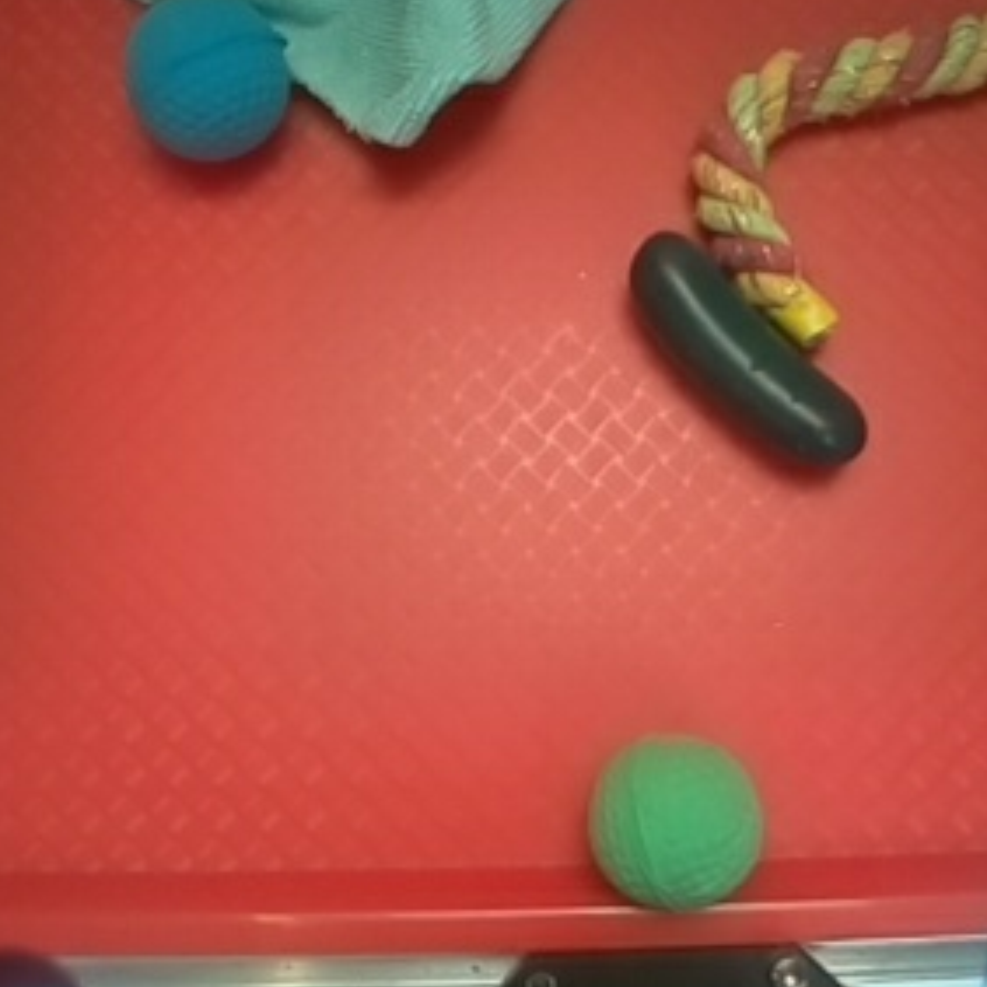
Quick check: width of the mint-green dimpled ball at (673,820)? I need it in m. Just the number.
0.039
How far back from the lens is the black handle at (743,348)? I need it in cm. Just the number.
27.5
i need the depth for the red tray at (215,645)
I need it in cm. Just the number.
28.8
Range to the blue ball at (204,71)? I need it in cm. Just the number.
26.4
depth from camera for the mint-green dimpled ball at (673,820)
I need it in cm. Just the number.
25.2
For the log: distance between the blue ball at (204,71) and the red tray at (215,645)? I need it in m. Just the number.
0.137
